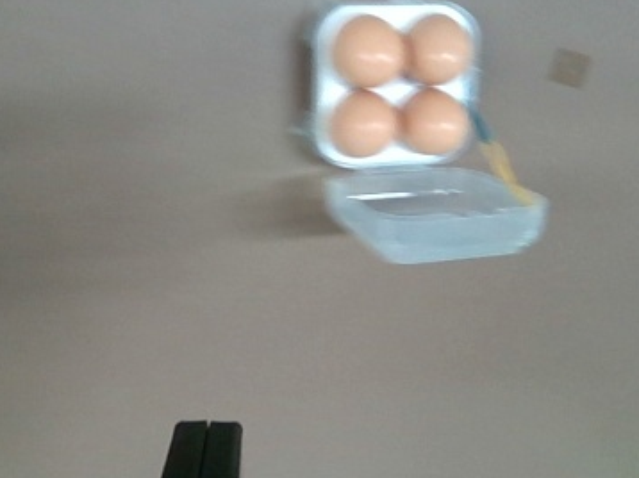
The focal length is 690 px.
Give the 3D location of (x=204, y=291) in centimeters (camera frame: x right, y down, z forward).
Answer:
(-8.0, 3.6, 47.6)

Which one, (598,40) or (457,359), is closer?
(598,40)

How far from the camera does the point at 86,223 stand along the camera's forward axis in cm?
43.4

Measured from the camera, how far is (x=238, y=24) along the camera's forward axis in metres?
0.419

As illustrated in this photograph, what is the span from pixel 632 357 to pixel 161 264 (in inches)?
16.23

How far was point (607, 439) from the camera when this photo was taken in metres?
0.646

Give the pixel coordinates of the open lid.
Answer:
(436, 213)

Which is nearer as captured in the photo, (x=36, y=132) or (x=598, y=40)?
(x=36, y=132)

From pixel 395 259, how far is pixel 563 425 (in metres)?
0.347

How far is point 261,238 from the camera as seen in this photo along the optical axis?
1.560ft

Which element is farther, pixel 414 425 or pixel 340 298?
pixel 414 425

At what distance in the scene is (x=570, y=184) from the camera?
21.17 inches

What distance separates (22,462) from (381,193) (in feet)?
1.032

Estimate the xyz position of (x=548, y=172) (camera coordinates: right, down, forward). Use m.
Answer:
(0.168, -0.050, 0.528)

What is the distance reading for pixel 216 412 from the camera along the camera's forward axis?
1.685 feet

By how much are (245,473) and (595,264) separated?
0.320 metres

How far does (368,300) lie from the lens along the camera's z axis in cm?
52.0

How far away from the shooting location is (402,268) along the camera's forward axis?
0.518 metres
